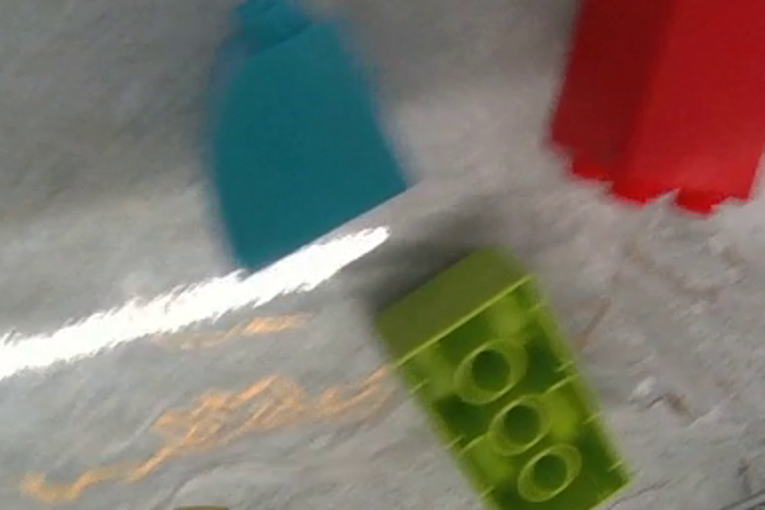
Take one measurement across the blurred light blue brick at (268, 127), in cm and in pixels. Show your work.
True size ~ 2.5 cm
Endpoints: (207, 151), (370, 89)
Size in the image = sqrt((370 - 207)**2 + (151 - 89)**2) = 174 px
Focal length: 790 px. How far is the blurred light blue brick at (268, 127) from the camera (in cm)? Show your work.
Depth = focal length * true size / size in the image = 790 * 2.5 / 174 = 11.4 cm
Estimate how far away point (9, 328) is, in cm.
13.9
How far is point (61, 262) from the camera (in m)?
0.139
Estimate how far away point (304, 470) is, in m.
0.173
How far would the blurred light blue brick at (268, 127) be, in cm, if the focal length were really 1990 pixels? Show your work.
Depth = focal length * true size / size in the image = 1990 * 2.5 / 174 = 28.6 cm
